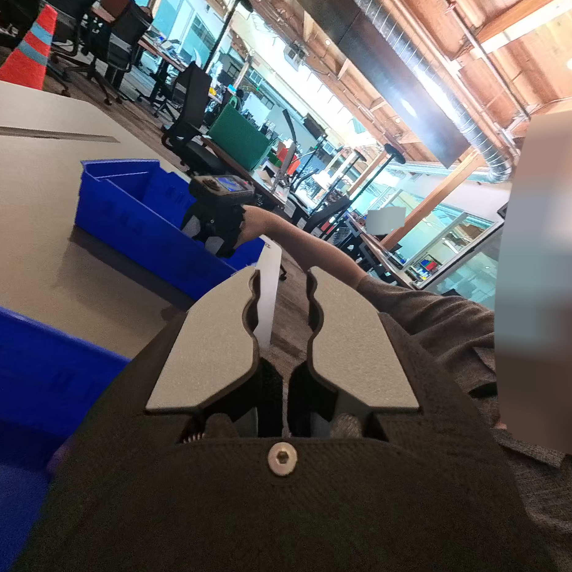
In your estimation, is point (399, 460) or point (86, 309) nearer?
point (399, 460)

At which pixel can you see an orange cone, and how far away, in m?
(27,57), 1.421 m

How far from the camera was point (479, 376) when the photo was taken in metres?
0.33

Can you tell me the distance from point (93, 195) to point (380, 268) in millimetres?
2591

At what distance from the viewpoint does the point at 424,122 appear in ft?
12.41

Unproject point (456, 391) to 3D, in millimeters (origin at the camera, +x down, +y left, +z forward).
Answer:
(28, -45, 66)

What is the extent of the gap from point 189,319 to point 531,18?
3.83 metres

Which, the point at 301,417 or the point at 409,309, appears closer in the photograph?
the point at 301,417

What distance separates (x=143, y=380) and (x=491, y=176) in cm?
513.7

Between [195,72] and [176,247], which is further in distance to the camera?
[195,72]

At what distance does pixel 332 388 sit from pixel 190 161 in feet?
8.43

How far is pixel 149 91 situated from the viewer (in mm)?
4737

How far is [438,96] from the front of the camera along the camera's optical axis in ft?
10.48

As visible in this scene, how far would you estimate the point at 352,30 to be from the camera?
130.80 inches

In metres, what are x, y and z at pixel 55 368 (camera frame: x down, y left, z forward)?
(0.060, 0.167, 0.178)

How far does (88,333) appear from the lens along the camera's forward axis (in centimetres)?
28.3

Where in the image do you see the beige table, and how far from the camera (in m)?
[46,264], 0.310 m

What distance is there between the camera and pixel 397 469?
0.156ft

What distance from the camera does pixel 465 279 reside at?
4.04 metres
